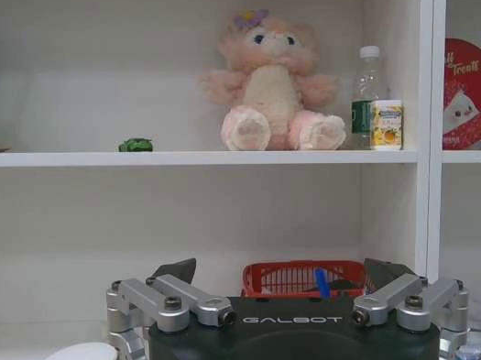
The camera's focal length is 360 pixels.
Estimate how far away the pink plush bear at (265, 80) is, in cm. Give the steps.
Actual span ~ 24.1 cm
Edges: (202, 80), (337, 80)
Span in the image = 337 - 202 = 135 px
Distance = focal length * actual span / span in the image = 360 * 24.1 / 135 = 64.3 cm
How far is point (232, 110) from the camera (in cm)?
60.2
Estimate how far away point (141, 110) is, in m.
0.731
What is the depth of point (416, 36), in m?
0.530
